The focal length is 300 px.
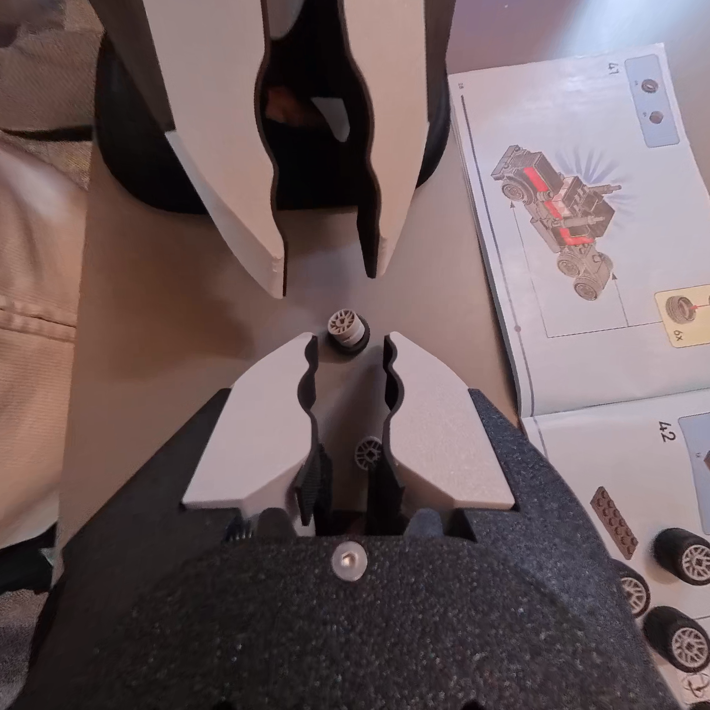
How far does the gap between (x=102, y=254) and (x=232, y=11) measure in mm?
139

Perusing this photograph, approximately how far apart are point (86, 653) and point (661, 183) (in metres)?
0.277

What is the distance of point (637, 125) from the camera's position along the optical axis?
16.9 cm

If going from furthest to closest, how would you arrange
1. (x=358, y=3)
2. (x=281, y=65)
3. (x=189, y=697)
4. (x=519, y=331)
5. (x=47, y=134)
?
1. (x=47, y=134)
2. (x=519, y=331)
3. (x=281, y=65)
4. (x=358, y=3)
5. (x=189, y=697)

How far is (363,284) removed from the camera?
0.157m

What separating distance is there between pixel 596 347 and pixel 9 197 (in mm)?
297

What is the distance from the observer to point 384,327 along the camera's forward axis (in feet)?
0.506

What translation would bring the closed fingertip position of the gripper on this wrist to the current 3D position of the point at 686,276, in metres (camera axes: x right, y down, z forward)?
(0.177, -0.033, 0.012)

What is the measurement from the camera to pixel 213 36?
72mm

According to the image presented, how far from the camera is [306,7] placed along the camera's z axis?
9.8 centimetres

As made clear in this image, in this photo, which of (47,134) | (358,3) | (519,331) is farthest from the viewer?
(47,134)

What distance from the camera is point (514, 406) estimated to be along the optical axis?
0.492 ft

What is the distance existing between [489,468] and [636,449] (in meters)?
0.130

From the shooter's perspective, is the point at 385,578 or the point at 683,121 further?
the point at 683,121

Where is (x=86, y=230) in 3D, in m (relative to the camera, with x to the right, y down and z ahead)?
(-0.144, -0.067, 0.160)

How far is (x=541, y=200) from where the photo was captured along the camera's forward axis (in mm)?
163

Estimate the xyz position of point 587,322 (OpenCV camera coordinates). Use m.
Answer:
(0.120, -0.017, 0.154)

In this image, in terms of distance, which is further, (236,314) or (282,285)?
(236,314)

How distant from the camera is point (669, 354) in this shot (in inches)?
5.95

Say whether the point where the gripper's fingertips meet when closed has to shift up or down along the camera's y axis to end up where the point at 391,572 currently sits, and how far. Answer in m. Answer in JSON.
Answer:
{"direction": "down", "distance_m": 0.044}

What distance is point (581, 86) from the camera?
0.172 metres

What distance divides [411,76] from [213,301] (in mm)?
126

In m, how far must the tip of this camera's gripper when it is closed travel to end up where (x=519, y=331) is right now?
0.086

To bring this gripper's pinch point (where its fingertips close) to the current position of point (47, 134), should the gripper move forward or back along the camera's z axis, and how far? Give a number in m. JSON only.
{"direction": "forward", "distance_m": 0.107}

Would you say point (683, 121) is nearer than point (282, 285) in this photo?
No

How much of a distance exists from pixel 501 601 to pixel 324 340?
12.3 centimetres

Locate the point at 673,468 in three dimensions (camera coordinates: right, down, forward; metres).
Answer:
(0.154, 0.055, 0.144)
